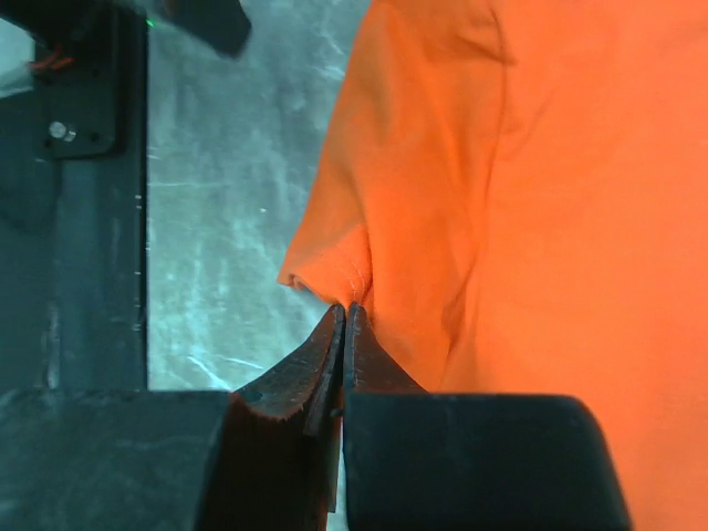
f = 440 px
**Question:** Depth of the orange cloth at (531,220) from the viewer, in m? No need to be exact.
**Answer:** 0.20 meters.

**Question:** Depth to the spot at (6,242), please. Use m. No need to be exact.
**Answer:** 0.29 meters.

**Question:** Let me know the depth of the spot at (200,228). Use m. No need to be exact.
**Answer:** 0.26 meters.

